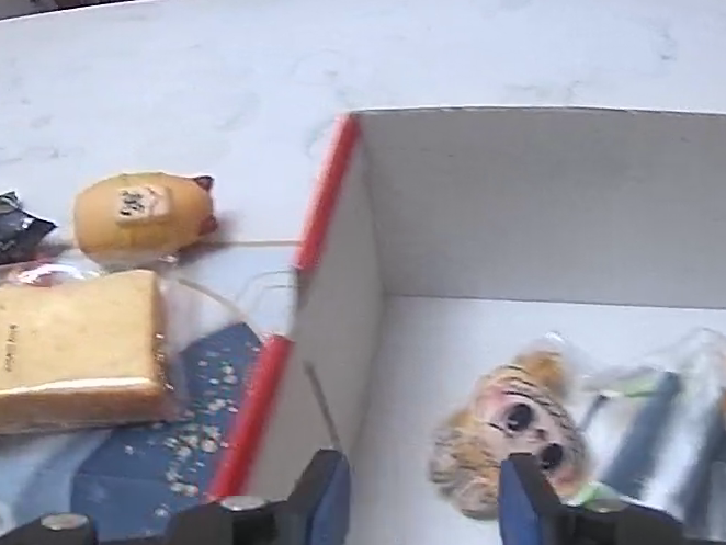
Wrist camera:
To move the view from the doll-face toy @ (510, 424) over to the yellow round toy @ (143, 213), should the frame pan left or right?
Left.
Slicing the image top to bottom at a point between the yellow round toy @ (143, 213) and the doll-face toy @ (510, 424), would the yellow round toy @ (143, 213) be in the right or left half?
Left.
